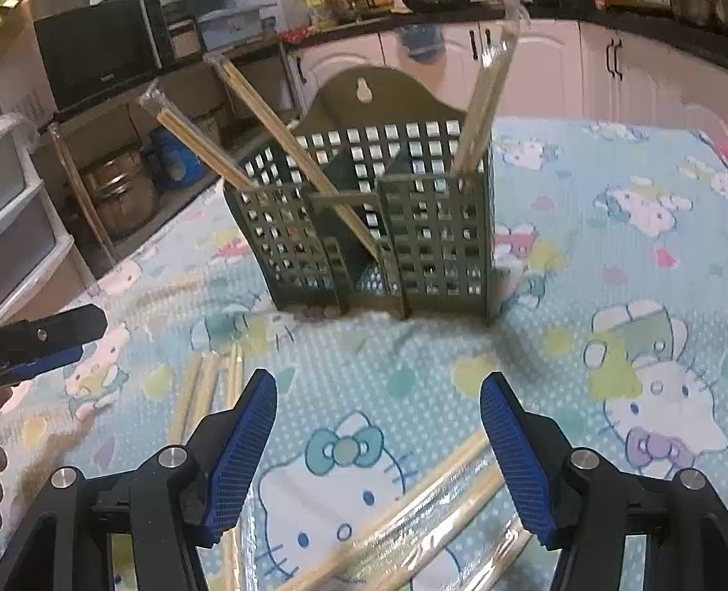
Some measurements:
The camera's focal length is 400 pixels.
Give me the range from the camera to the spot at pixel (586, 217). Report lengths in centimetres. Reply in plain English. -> The distance between the lens and the spot at pixel (586, 217) is 32.3cm.
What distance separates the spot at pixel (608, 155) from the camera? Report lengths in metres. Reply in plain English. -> The distance from the camera to the spot at pixel (608, 155) is 0.414m.
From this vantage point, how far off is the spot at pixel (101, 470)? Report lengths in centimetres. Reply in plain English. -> In camera coordinates, the spot at pixel (101, 470) has a depth of 22.0cm.
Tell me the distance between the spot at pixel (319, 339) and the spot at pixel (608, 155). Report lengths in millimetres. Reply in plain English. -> The segment joining the spot at pixel (319, 339) and the spot at pixel (608, 155) has a length of 421mm.
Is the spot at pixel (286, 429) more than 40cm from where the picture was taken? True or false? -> false
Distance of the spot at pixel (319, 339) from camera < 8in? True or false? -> false
